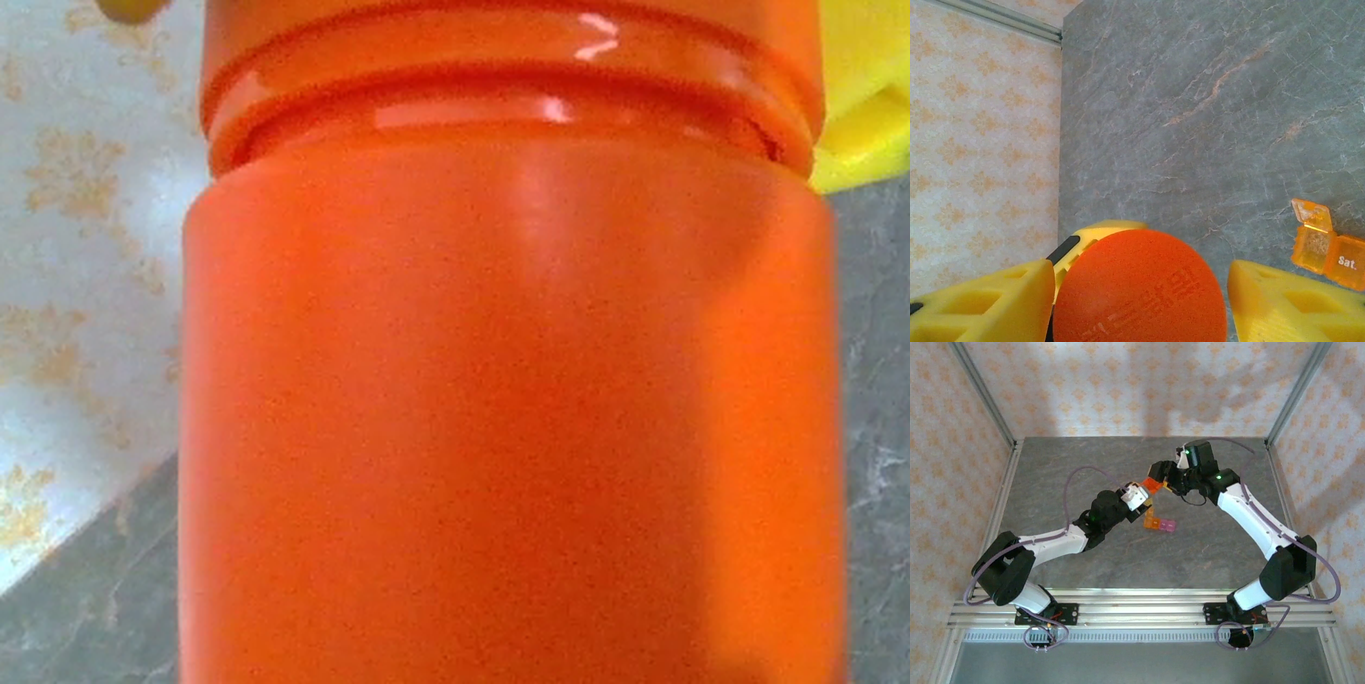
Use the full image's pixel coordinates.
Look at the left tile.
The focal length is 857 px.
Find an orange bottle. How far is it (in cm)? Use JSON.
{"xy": [514, 419], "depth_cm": 5.2}
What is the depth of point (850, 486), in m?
0.333
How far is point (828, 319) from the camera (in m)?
0.063
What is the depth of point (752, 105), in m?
0.059
